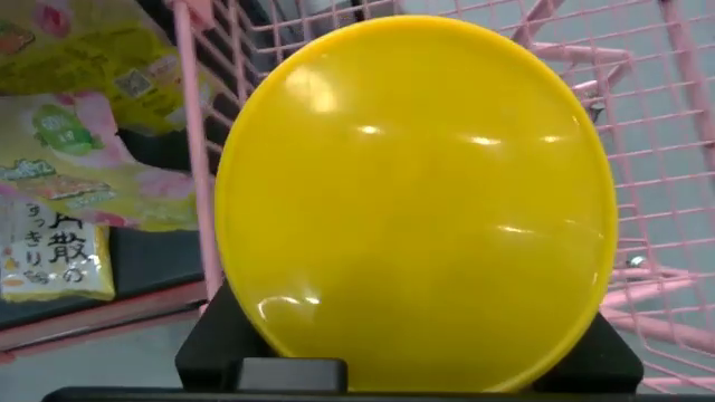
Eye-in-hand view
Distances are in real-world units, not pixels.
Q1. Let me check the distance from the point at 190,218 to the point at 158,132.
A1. The Euclidean distance from the point at 190,218 to the point at 158,132 measures 0.116 m.

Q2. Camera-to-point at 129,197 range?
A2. The point at 129,197 has a depth from the camera of 0.298 m.

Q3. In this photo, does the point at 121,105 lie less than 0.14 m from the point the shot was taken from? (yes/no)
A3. no

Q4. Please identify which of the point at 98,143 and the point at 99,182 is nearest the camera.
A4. From the camera's viewpoint, the closer of the point at 98,143 and the point at 99,182 is the point at 98,143.

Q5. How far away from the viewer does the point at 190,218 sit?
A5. As far as I can tell, the point at 190,218 is 0.358 m from the camera.

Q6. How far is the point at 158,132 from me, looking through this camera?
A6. The distance between the lens and the point at 158,132 is 0.400 m.

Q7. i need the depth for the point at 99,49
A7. Seen from the camera, the point at 99,49 lies at a depth of 0.271 m.

